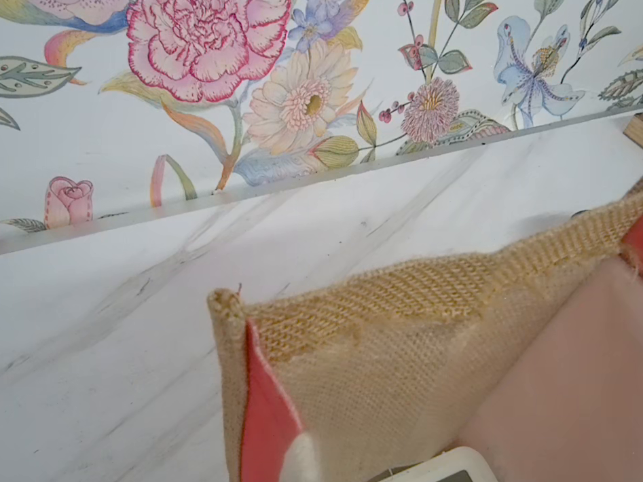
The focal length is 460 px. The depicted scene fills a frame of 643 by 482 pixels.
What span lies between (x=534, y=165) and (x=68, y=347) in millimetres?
564

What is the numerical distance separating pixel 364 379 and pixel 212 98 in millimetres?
362

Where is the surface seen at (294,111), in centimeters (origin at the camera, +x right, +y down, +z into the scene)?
(-3.1, -13.1, 51.2)

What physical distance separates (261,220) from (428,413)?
0.293 meters

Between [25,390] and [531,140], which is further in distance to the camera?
[531,140]

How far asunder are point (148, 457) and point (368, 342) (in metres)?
0.240

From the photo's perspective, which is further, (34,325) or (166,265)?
(166,265)

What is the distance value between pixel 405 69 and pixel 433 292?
17.52 inches

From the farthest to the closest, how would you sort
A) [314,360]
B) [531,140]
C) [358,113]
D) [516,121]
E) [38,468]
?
1. [516,121]
2. [531,140]
3. [358,113]
4. [38,468]
5. [314,360]

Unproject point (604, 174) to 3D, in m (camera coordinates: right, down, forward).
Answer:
(0.367, -0.078, 0.608)

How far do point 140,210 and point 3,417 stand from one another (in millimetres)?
230

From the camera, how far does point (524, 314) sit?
20.5 centimetres

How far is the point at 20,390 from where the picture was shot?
0.338 metres

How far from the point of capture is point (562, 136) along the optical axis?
65.6cm

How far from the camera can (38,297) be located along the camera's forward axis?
0.394m

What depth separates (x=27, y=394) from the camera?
33.6cm

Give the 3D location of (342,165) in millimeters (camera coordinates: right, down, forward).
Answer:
(26, -88, 587)

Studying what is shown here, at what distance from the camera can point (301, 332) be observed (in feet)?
0.454

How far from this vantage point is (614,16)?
650mm

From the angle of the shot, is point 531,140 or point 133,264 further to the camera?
point 531,140

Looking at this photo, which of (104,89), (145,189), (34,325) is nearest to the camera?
(34,325)

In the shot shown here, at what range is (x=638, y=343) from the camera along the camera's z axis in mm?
194

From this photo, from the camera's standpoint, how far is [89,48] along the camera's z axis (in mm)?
389
